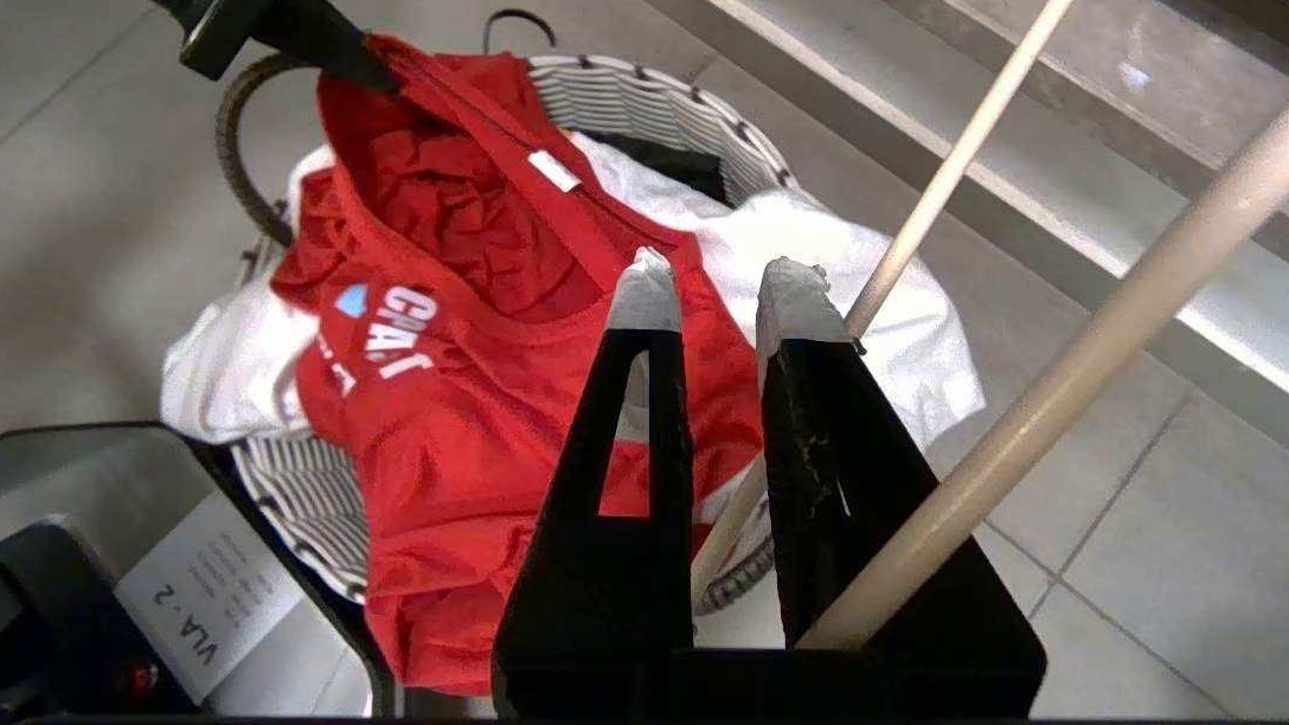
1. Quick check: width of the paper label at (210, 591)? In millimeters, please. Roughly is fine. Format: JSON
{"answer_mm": 96}
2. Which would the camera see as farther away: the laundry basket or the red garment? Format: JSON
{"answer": "laundry basket"}
